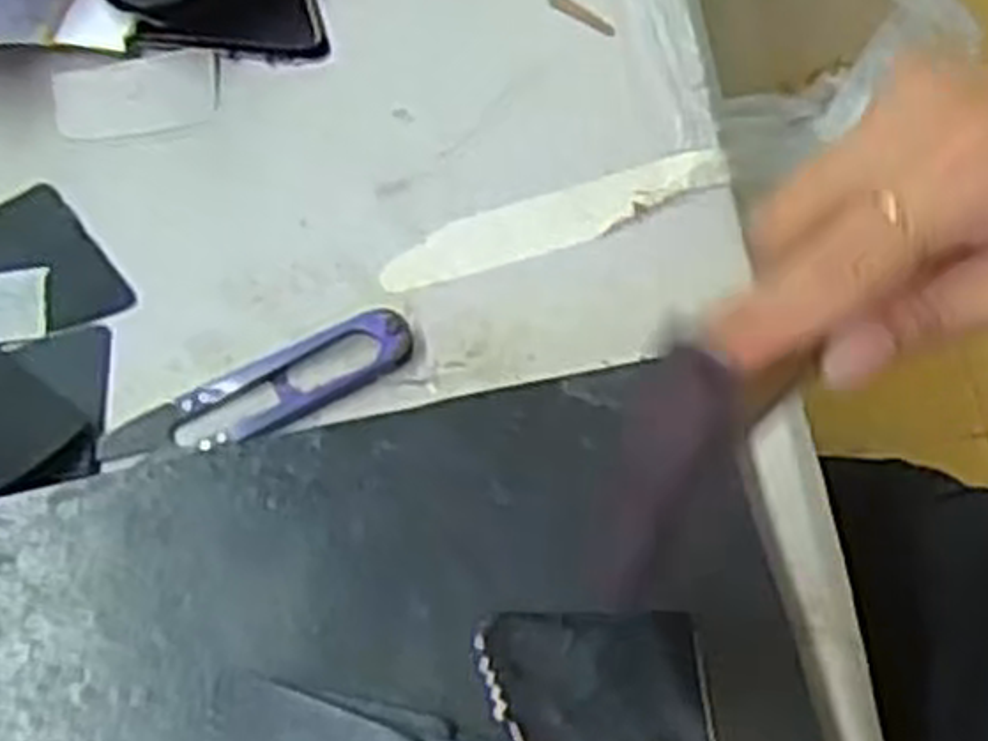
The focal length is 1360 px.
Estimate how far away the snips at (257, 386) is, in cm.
39.3
